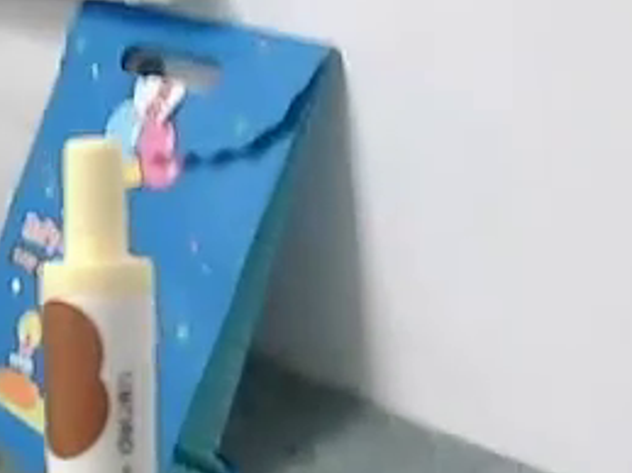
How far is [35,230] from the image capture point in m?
0.644

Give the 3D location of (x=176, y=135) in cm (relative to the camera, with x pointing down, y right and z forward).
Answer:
(-5.3, -7.3, 58.2)

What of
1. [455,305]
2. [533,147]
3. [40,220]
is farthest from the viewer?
[40,220]

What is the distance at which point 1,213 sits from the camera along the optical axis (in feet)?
2.776

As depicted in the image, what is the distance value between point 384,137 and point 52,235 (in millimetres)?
208

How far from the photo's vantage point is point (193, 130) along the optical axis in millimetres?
574

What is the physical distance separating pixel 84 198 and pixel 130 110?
0.511 m

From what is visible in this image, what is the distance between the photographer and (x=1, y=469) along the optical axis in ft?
2.049

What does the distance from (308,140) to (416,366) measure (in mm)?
135

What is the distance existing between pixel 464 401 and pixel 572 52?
7.88 inches

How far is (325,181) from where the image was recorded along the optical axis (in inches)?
23.33

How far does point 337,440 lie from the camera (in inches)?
23.95

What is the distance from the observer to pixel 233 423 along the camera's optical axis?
635 millimetres

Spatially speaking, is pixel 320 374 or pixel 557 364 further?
pixel 320 374

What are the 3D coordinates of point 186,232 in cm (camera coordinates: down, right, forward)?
(-0.2, -6.7, 57.1)

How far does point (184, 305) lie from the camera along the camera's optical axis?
0.564m

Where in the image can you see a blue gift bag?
(150, 247)

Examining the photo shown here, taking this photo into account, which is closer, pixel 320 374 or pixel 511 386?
pixel 511 386
